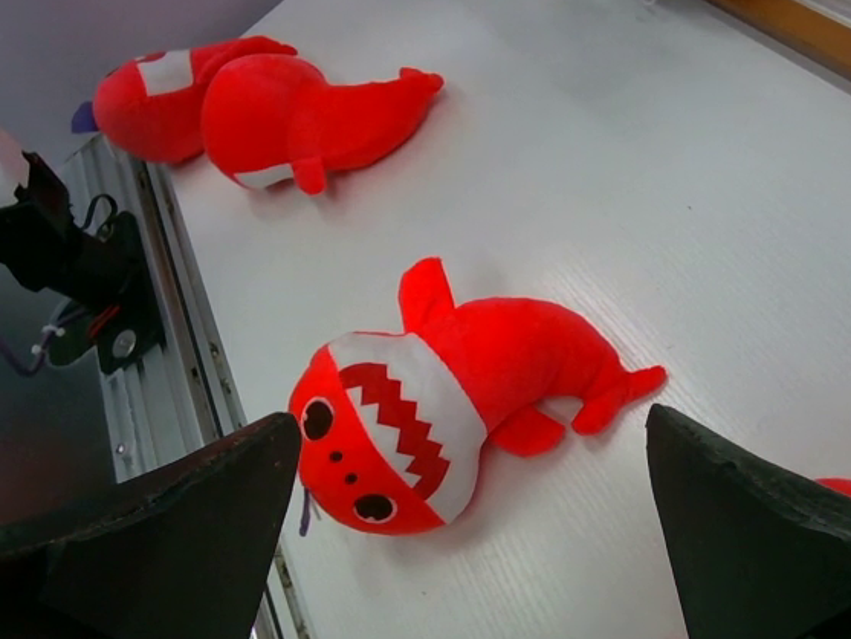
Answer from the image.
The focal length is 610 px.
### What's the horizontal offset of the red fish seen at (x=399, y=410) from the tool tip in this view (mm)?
Left 41 millimeters.

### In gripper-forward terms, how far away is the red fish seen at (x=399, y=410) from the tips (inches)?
3.6 inches.

